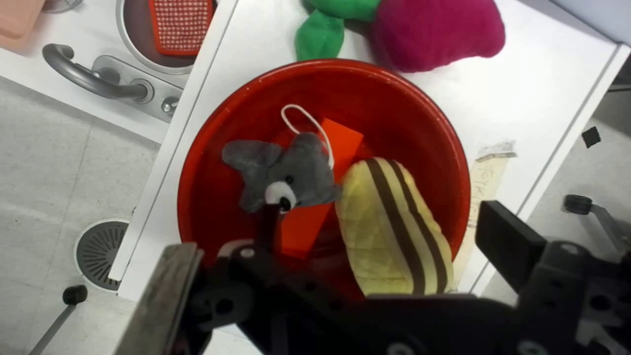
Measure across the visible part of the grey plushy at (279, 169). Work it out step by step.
Actual size ≈ 3.8 cm
Opposite edges: (277, 145), (285, 211)
Size in pixels = √((285 − 277)² + (211 − 145)²) = 66 px
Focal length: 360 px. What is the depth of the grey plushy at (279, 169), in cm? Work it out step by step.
Depth = focal length × actual size ÷ size in pixels = 360 × 3.8 ÷ 66 = 20.7 cm
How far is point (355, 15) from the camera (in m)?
0.207
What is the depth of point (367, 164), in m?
0.210
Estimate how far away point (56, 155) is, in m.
1.018
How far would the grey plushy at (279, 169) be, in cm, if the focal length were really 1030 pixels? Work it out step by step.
Depth = focal length × actual size ÷ size in pixels = 1030 × 3.8 ÷ 66 = 59.3 cm
